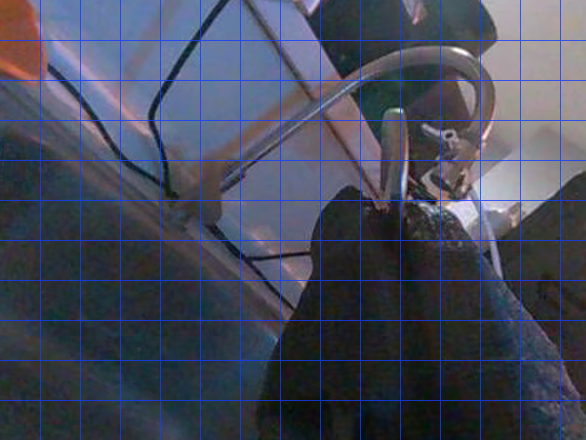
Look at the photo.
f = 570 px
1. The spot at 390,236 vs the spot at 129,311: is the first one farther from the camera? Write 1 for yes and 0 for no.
0
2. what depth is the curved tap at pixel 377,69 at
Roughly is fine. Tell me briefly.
About 56 cm.
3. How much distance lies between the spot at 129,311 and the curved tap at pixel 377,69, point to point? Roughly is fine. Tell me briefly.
Somewhere around 35 cm.
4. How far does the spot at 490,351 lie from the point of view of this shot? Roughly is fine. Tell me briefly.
I'd estimate 6 cm.
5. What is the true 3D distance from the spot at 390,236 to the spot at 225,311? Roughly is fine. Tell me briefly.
~57 cm
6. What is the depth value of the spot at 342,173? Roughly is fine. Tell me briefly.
69 cm.
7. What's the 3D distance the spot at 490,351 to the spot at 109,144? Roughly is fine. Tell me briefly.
54 cm
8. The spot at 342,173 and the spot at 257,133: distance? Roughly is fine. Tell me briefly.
I get 13 cm.
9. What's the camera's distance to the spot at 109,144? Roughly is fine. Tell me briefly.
Somewhere near 55 cm.
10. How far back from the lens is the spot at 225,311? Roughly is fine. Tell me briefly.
Maybe 64 cm.
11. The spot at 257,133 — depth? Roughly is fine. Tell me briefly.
It's roughly 61 cm from the lens.
